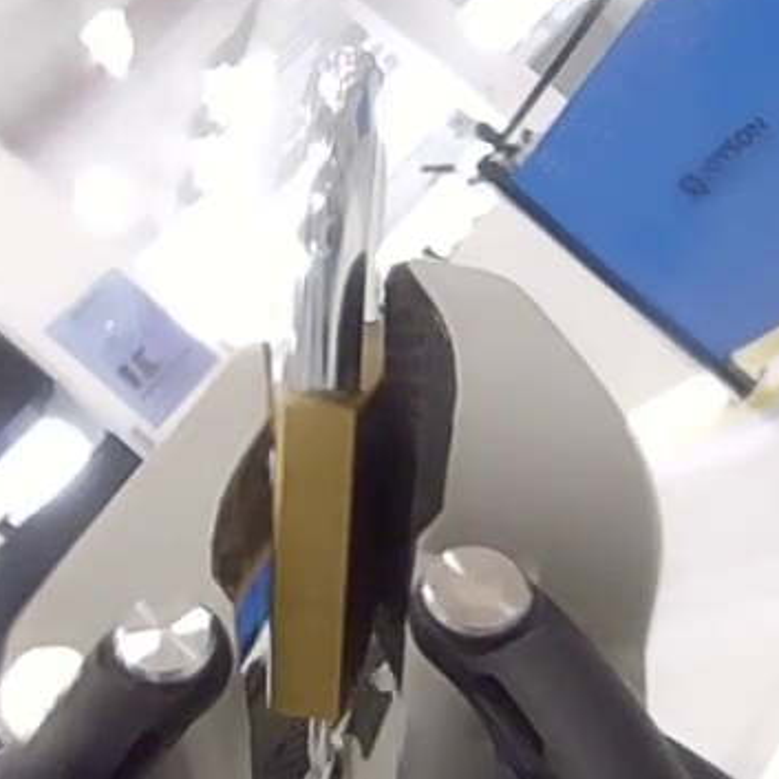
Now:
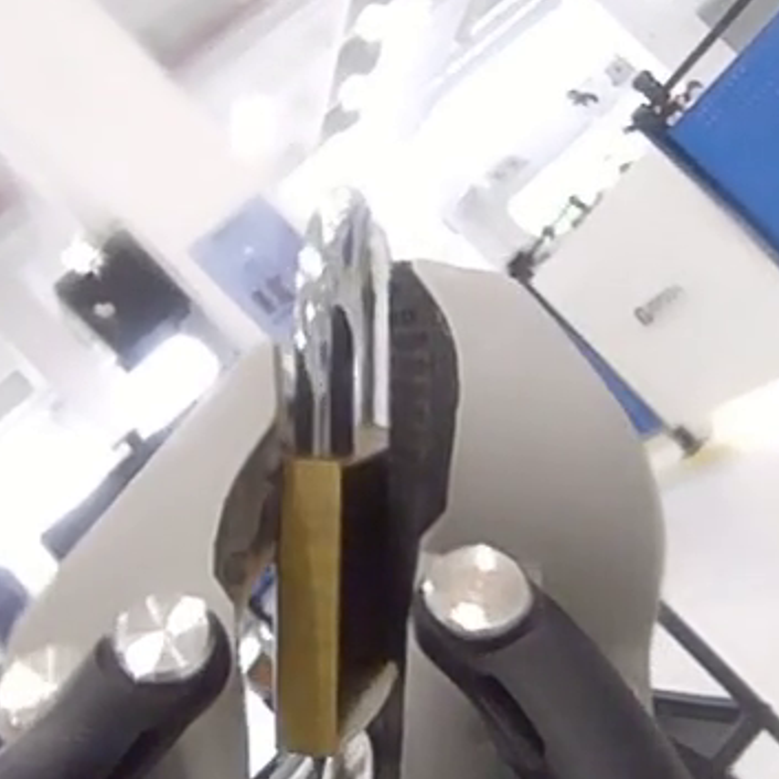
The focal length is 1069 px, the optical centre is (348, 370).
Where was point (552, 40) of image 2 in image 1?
[394, 99]
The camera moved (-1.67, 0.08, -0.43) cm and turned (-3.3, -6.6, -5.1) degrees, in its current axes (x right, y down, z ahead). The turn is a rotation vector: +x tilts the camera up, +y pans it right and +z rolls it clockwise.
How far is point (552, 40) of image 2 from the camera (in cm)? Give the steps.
Match in image 1: (394, 99)
Lens distortion: small
Corrected for the turn = (394, 99) rotated by (3.3, 6.6, 5.1) degrees = (548, 39)
Shift in x = 548 − 552 = -4 px, too small to triangulate
Estimated depth ≈ 785.4 cm
